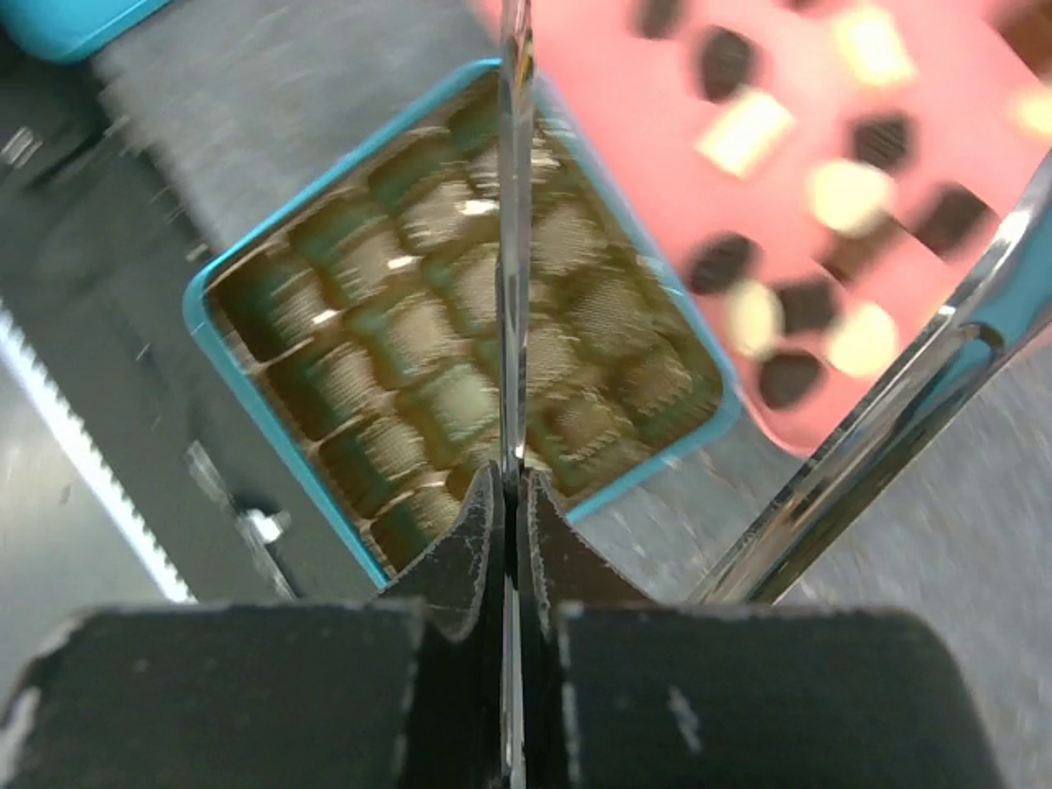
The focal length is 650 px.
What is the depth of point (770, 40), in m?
0.298
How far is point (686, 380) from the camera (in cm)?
29.6
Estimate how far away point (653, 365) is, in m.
0.306
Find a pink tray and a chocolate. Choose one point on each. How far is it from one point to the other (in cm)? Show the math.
Pink tray: pixel (627, 86), depth ~ 30.6 cm
Chocolate: pixel (725, 258), depth ~ 30.9 cm
Gap across the image ~ 9.5 cm
Depth gap = 30.9 - 30.6 = 0.3 cm
Distance = sqrt(gap across the image**2 + depth gap**2) = sqrt(9.5**2 + 0.3**2) = 9.5 cm
